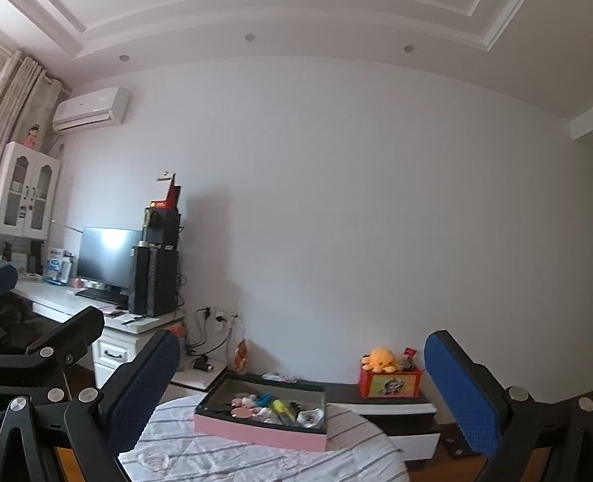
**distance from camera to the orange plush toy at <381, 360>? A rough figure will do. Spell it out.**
one hundred thirty-nine centimetres

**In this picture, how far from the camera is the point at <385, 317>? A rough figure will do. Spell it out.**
one hundred sixty centimetres

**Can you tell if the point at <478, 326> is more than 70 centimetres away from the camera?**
yes

